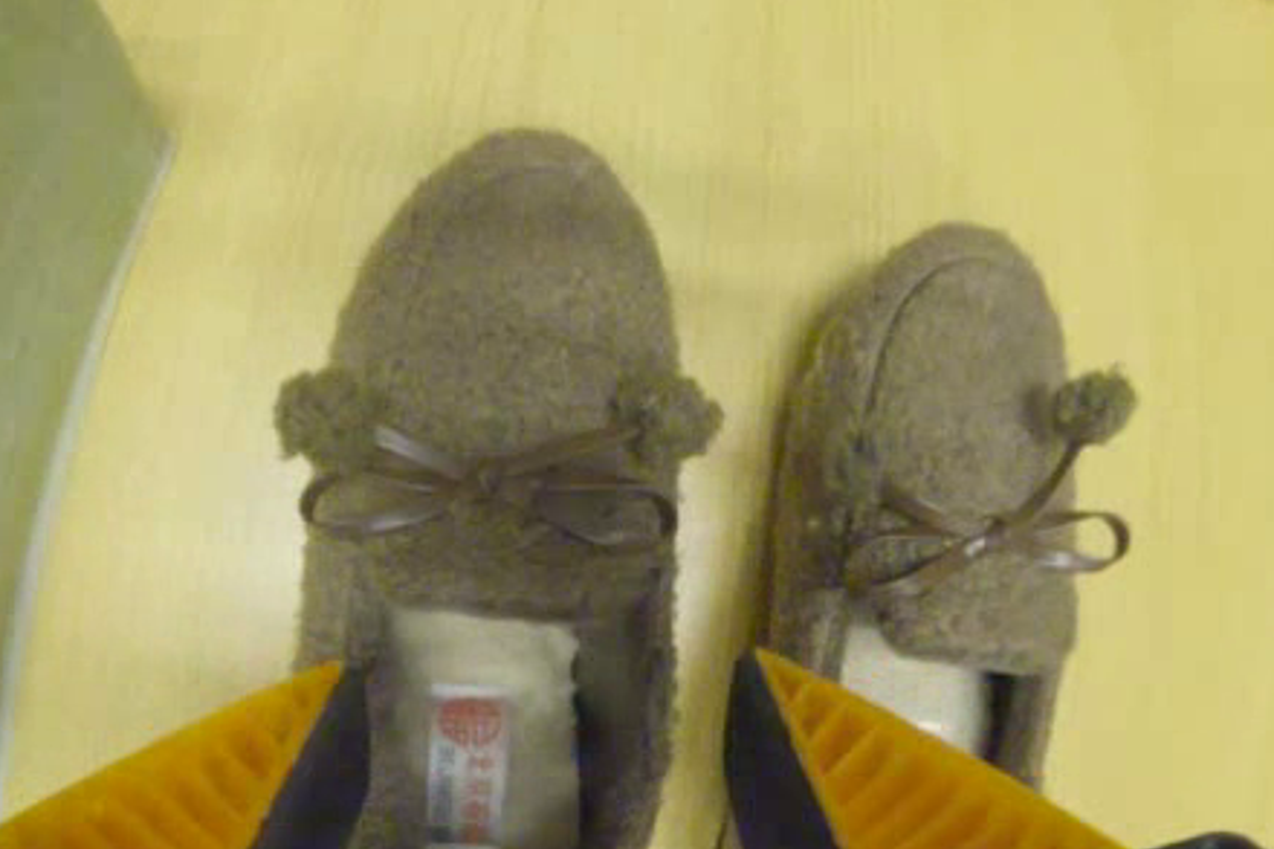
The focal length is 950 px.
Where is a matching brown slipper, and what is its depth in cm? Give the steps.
Position in the image: (505, 415)
Opposite edges: (306, 579), (670, 547)
Size in the image = √((670 - 306)² + (579 - 547)²) = 365 px
Real size ≈ 7.3 cm
Depth = focal length · real size / size in the image = 950 · 7.3 / 365 = 19.0 cm
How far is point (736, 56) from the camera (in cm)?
31.6
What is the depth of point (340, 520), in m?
0.181
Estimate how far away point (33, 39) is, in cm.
17.3
